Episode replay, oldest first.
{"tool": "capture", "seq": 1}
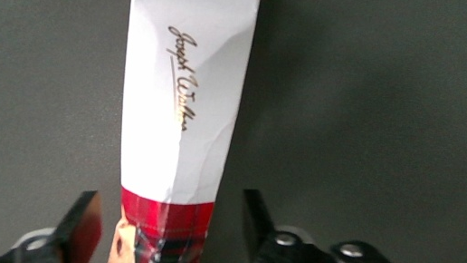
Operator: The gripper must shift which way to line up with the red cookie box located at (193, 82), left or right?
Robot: The answer is right.
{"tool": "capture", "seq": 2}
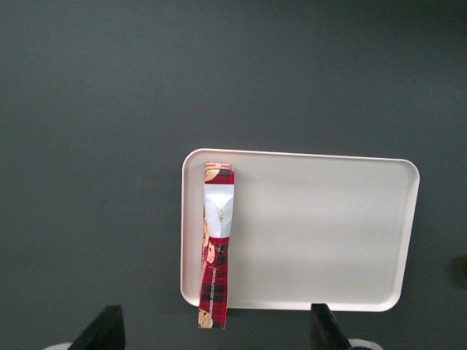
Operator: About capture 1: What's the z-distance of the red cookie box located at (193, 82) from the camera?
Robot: Roughly 11 cm from the viewpoint.
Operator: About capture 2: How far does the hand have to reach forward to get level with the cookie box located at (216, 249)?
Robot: 26 cm more.
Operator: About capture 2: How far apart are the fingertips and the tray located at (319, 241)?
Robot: roughly 38 cm
